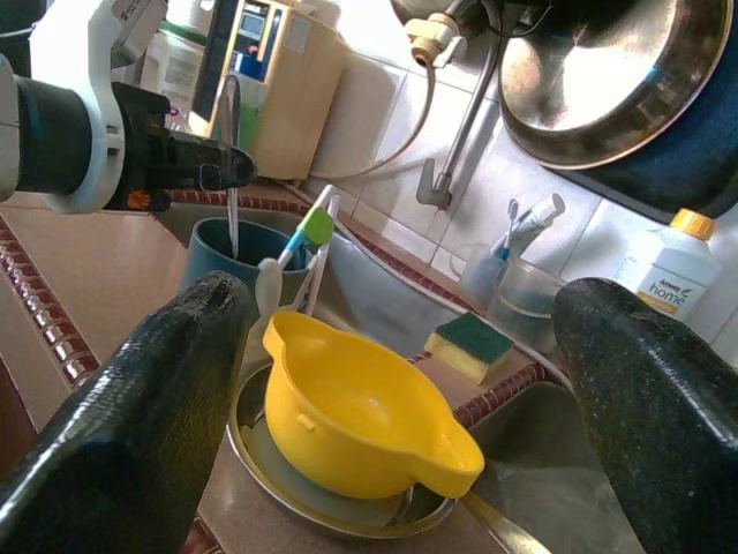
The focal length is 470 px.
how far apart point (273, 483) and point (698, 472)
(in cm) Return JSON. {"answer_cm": 21.6}
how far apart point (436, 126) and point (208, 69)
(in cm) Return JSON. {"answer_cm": 42.8}
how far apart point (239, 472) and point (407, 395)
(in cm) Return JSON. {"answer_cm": 11.1}
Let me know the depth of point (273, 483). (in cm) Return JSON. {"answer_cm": 23.7}
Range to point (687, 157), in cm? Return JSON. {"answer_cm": 50.8}
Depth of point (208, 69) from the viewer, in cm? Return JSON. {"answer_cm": 83.4}
